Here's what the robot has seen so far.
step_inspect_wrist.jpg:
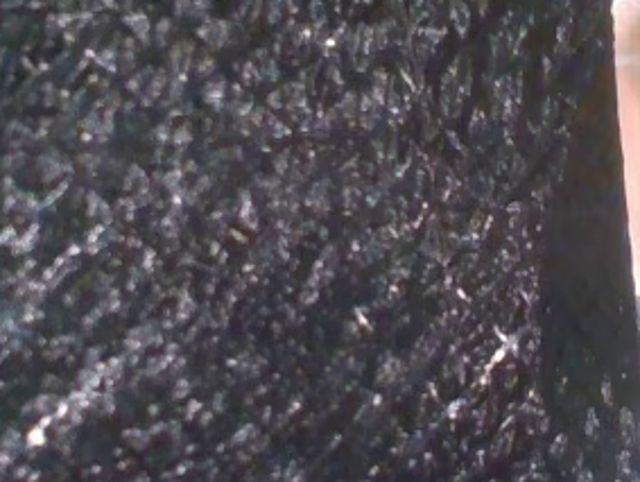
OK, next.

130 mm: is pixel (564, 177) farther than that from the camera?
yes

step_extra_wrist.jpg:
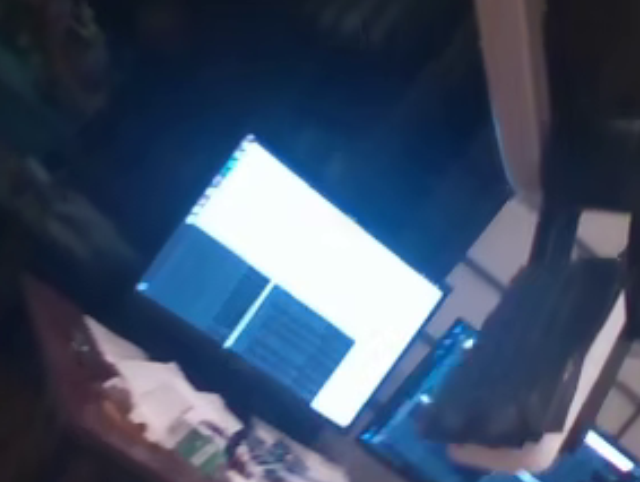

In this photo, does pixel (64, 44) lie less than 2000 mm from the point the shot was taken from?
no

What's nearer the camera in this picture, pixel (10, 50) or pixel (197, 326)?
Pixel (197, 326).

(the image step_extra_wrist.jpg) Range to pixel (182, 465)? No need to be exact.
About 1806 mm from the camera.

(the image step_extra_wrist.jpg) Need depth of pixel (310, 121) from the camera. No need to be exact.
It's about 3098 mm away.

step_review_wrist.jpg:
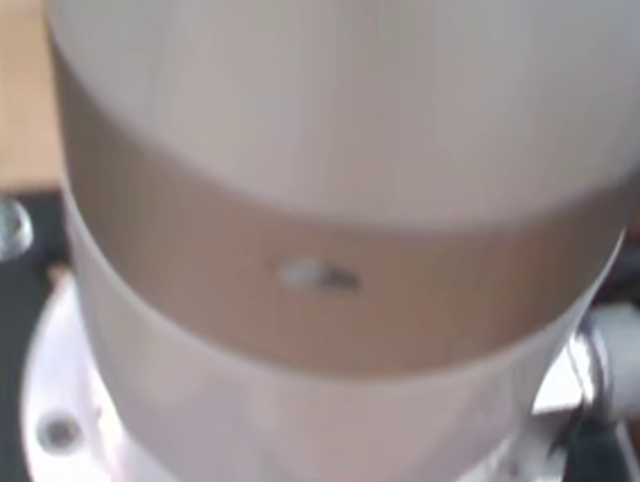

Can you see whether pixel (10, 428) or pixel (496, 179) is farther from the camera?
The farther one is pixel (10, 428).

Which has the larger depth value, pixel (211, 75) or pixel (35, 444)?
Pixel (35, 444).

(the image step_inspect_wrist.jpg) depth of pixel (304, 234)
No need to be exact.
235 mm from the camera.

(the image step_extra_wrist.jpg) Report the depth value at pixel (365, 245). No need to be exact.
2376 mm or so.

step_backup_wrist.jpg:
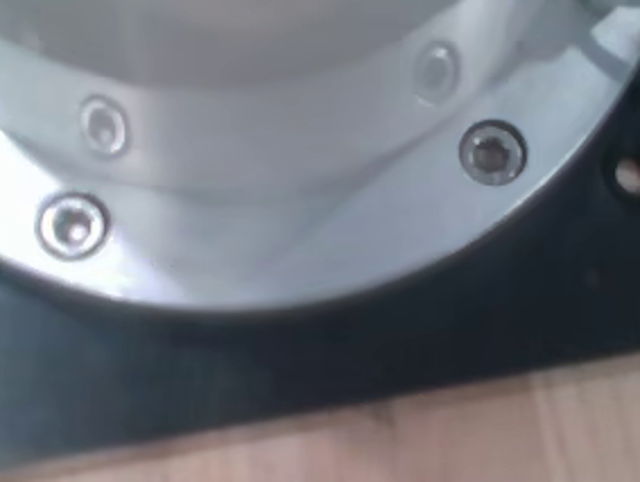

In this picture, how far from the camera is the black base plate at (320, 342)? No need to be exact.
About 181 mm.

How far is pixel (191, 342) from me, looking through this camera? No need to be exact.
About 181 mm from the camera.

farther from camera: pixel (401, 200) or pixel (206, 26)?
My answer is pixel (401, 200).

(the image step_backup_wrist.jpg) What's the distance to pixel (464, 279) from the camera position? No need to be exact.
The camera is 183 mm from pixel (464, 279).

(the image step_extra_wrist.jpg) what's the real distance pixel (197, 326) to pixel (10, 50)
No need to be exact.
~911 mm

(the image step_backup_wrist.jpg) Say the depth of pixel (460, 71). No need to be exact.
Depth: 169 mm.

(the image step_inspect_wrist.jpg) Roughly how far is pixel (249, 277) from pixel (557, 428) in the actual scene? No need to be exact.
60 mm or so.

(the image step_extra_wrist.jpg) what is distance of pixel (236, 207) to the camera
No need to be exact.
Its depth is about 2310 mm.

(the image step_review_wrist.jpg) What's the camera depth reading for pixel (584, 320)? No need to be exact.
Around 291 mm.

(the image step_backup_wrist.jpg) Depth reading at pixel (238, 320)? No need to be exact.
About 177 mm.

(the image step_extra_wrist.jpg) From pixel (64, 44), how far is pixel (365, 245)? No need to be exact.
Looks like 934 mm.

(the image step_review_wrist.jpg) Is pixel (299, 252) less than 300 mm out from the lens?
yes

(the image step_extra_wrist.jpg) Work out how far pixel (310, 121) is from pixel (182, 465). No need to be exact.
Roughly 1418 mm.

